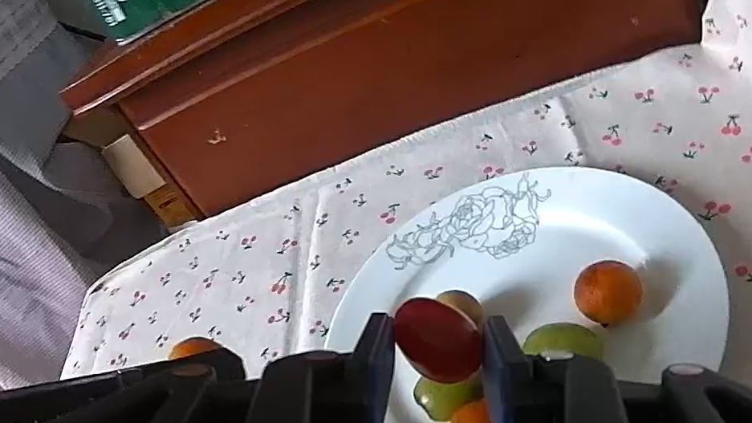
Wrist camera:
To crop this photo so the small orange fruit seen at x=609, y=287 stays in but the small dark red oval fruit seen at x=440, y=342 is cut off, which side should I trim from, left or right?
Left
To start with the leftmost of the two items in the image, which should the arm pick up, the small orange fruit seen at x=609, y=287 or the small dark red oval fruit seen at x=440, y=342?
The small dark red oval fruit
Which side of the image is free of the white plate seen at x=511, y=241, left or right?
Left
In a depth map where nearer surfaces are rendered brighter, which of the small dark red oval fruit seen at x=440, y=342 or the small orange fruit seen at x=609, y=287 would appear brighter?
The small dark red oval fruit
